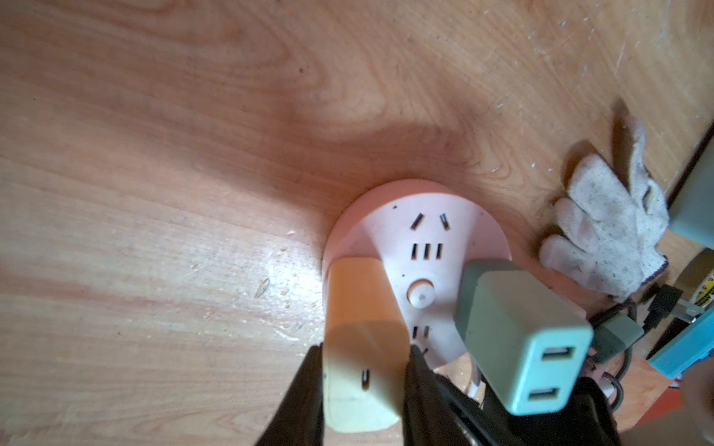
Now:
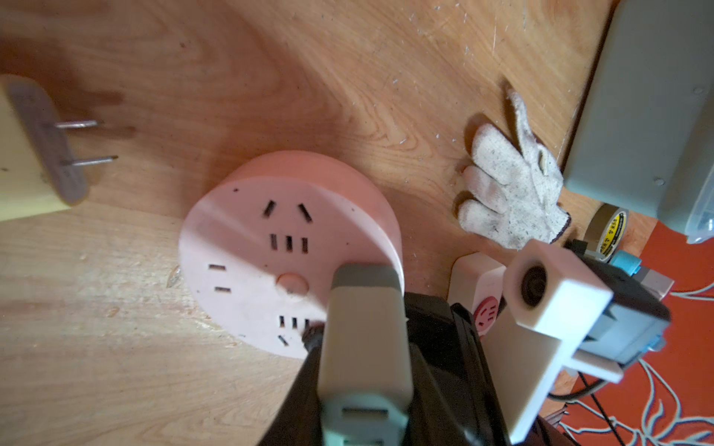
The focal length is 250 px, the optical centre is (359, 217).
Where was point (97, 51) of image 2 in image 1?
[227, 78]
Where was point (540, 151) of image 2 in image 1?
[649, 187]
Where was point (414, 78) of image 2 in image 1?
[521, 103]
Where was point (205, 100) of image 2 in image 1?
[313, 124]
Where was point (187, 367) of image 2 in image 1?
[261, 368]
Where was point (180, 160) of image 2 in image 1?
[282, 182]
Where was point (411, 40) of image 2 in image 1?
[526, 61]
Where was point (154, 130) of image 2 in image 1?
[264, 152]
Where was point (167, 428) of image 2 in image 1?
[237, 418]
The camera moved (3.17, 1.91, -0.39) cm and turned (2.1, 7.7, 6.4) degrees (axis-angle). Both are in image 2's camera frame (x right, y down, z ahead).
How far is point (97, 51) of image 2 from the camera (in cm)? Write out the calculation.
Same point in image 1: (227, 78)
Lens distortion: small, but non-square pixels can throw off triangulation
Estimated depth ≈ 9.8 cm
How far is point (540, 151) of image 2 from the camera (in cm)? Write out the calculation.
Same point in image 1: (649, 187)
Lens distortion: small
Without the rotation = (649, 187) rotated by (-2.1, -7.7, -6.4) degrees = (576, 173)
Disparity in x = 576 - 540 = 36 px
Pixels from centre = 576 - 359 = 217 px
Depth = (focal length * move right - pixels from centre * move ahead) / disparity = (250 * 3.17 - 217 * (-0.39)) / 36 = (792.5 - (-84.63)) / 36 = 877.13 / 36 = 24.4 cm
